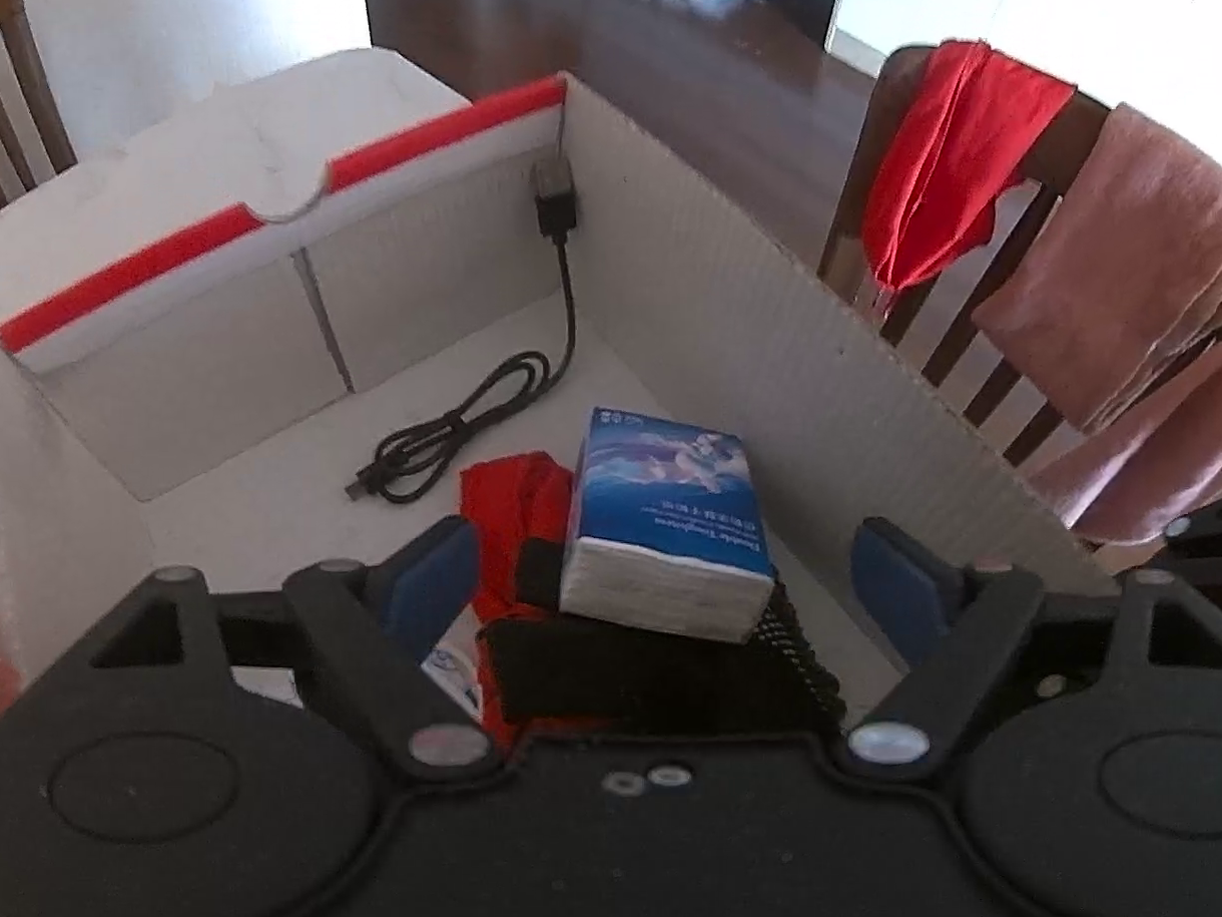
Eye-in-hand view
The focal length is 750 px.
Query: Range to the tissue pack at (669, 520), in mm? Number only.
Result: 189
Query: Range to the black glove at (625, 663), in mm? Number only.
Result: 178
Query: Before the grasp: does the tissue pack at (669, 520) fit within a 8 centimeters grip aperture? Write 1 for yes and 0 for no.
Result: 1
